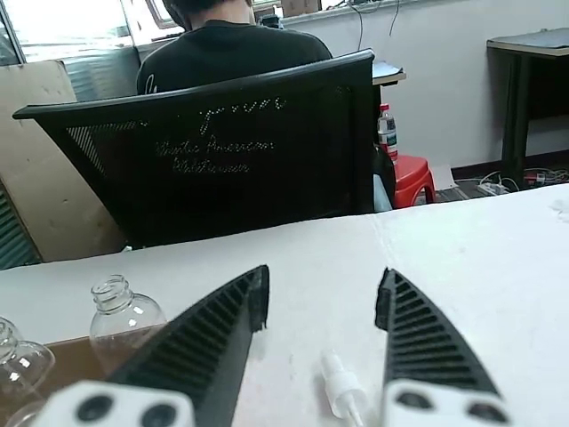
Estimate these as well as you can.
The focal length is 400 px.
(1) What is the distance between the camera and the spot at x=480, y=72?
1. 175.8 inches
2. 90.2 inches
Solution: 2
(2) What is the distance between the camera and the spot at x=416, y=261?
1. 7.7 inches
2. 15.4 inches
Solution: 2
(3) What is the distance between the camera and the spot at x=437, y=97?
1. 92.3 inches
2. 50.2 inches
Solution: 1
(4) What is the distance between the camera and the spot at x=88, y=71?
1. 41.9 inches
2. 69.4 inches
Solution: 2
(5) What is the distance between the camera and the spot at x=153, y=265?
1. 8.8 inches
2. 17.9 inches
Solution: 2
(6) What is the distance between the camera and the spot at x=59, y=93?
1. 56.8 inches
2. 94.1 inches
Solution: 1
